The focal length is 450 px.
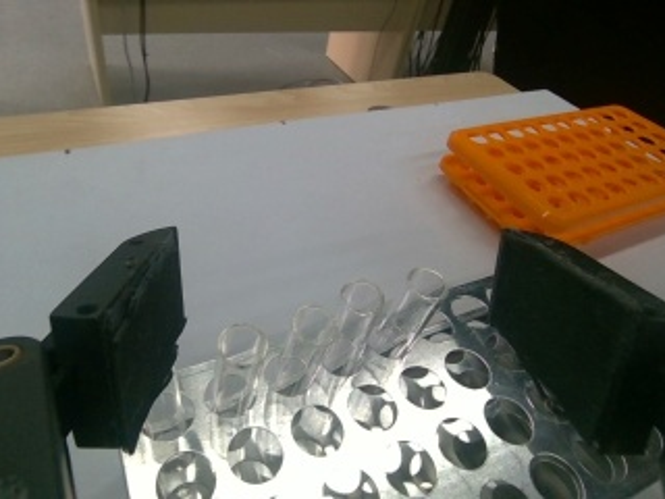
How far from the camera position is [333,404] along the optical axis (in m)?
0.166

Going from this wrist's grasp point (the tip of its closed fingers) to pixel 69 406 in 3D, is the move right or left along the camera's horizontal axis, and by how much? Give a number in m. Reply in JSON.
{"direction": "left", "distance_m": 0.039}

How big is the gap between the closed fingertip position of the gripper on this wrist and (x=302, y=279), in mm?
196

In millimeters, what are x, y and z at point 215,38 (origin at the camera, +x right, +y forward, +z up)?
(-616, 2305, 1104)

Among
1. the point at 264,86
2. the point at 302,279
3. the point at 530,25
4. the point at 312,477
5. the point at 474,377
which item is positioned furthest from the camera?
the point at 264,86

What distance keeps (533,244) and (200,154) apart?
339 millimetres

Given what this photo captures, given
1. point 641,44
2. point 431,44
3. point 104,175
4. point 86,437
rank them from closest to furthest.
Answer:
point 86,437, point 104,175, point 641,44, point 431,44

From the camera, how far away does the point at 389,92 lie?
0.592m

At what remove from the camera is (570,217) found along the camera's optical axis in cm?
33.3

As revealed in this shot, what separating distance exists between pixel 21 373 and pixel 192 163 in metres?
0.338

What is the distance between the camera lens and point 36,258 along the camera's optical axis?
0.890 ft

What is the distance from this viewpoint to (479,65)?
1.544 meters

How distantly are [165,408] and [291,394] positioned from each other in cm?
4.5

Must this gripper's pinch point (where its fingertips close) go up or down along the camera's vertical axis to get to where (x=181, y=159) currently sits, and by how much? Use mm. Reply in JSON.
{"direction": "up", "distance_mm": 79}

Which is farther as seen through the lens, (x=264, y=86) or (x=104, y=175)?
(x=264, y=86)

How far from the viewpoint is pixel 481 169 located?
0.370 m

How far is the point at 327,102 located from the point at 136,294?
0.502m

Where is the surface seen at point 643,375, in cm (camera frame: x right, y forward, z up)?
(4.7, 7.3, -1.9)

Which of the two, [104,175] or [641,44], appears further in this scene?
[641,44]

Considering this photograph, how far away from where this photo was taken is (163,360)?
0.083 metres

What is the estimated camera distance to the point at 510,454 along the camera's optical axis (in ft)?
0.547

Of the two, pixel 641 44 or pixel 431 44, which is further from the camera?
pixel 431 44

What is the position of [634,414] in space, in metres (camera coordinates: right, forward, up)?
(0.047, 0.075, -0.026)

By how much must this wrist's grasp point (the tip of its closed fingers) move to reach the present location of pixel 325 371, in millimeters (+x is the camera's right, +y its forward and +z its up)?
(-2, 61, -44)

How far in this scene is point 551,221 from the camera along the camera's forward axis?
33.1 centimetres

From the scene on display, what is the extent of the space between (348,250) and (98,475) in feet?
0.685

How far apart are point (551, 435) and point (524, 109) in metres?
0.496
